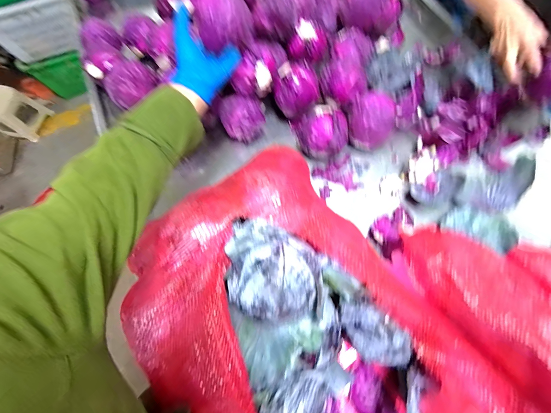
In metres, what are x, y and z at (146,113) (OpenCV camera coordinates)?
(-0.189, -0.136, 0.380)

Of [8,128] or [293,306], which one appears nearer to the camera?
[293,306]

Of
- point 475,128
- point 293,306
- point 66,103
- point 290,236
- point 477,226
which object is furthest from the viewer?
point 66,103

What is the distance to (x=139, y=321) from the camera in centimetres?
39.5

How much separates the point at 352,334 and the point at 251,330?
0.182m

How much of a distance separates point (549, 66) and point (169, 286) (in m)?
0.842

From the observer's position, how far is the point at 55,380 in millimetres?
177

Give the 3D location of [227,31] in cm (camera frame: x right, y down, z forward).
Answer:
(-9.3, -34.0, 50.3)

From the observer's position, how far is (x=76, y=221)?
0.240 m

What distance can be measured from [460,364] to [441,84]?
0.720 meters

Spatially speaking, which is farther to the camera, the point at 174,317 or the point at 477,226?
the point at 477,226

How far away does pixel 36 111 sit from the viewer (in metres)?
1.711

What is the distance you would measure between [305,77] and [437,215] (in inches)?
18.89

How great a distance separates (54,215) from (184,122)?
0.219 m

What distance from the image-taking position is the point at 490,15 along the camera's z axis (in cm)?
58.6

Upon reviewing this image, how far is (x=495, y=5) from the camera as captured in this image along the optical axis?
1.883ft

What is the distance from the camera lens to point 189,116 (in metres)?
0.398

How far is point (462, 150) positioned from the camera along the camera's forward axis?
0.671 meters

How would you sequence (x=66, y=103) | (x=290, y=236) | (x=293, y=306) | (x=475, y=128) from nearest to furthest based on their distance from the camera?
(x=293, y=306)
(x=290, y=236)
(x=475, y=128)
(x=66, y=103)

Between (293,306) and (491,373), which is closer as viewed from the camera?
(293,306)

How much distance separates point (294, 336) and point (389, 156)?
530 millimetres

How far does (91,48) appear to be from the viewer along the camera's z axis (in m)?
0.750

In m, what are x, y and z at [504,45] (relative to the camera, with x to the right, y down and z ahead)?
(0.479, -0.337, 0.543)
